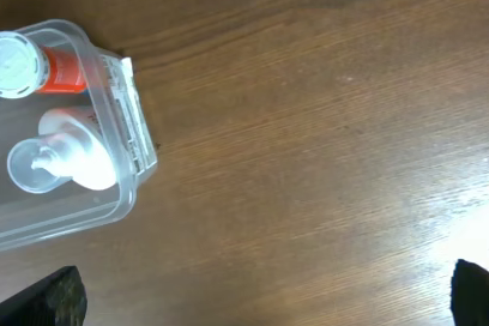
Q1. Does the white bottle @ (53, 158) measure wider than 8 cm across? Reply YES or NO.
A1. NO

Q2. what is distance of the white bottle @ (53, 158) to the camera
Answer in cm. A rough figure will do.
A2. 21 cm

